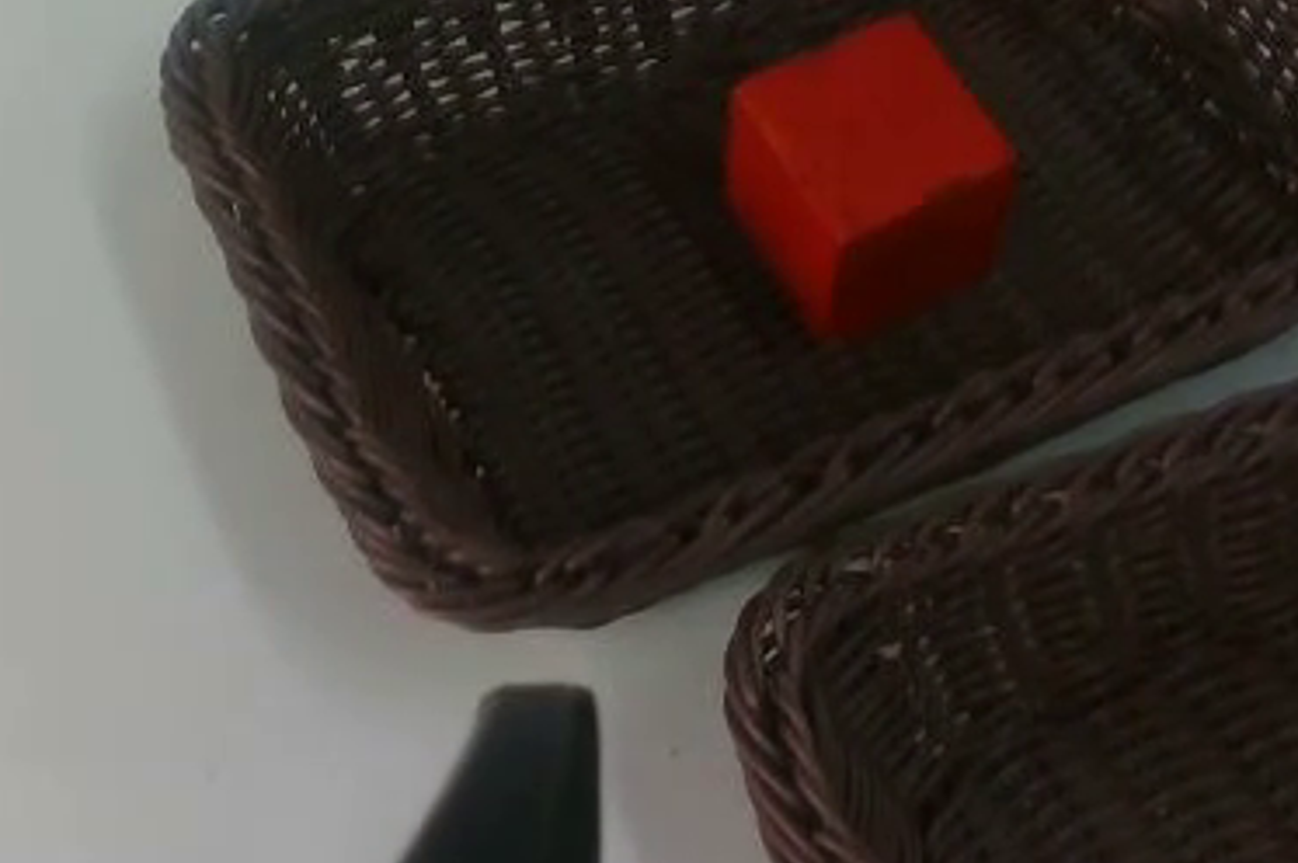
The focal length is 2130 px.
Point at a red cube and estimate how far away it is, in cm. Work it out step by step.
Pixel: (871, 172)
Edges: (810, 54), (933, 300)
Size in pixels = sqrt((933 - 810)**2 + (300 - 54)**2) = 275 px
Physical size ~ 6.7 cm
Depth = focal length * physical size / size in pixels = 2130 * 6.7 / 275 = 51.9 cm
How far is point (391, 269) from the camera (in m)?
0.536
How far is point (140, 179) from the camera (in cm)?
57.4
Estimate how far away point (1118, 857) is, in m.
0.447
